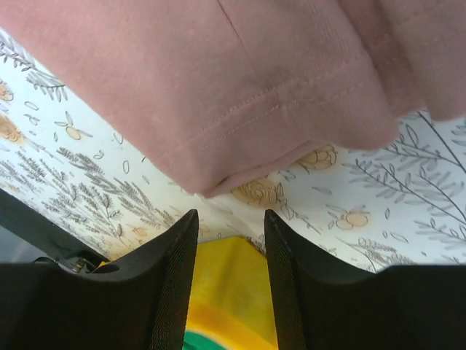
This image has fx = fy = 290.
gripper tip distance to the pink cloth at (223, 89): 7 cm
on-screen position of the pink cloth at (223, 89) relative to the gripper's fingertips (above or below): above
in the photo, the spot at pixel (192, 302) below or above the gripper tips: below
